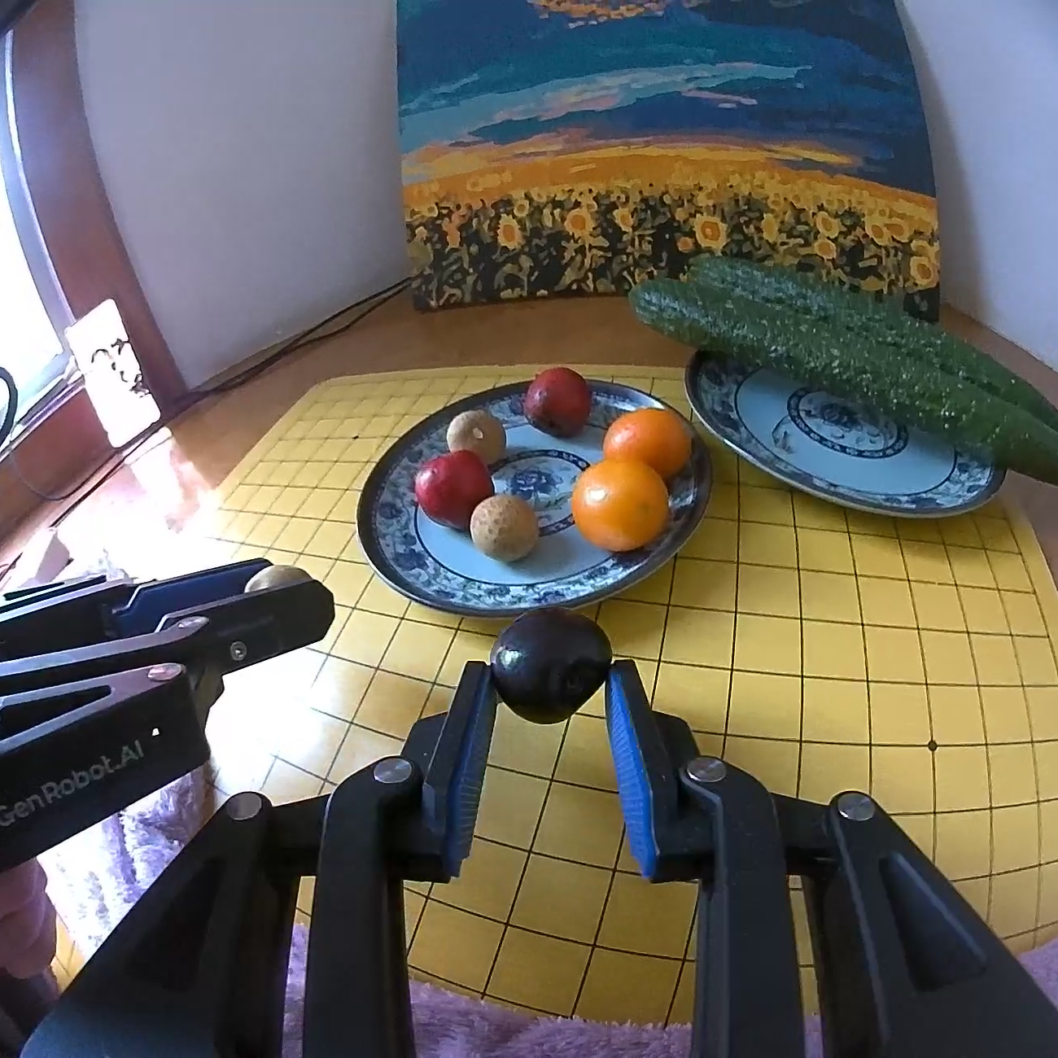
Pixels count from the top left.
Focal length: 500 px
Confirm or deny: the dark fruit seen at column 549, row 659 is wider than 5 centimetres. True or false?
False.
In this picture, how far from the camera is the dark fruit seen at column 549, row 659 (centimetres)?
11.1 centimetres.
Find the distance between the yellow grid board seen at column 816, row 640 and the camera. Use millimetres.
148 millimetres.
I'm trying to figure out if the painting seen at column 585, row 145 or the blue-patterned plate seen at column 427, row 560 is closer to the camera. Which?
The blue-patterned plate.
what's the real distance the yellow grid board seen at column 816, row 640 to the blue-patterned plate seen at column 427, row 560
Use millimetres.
144 millimetres.
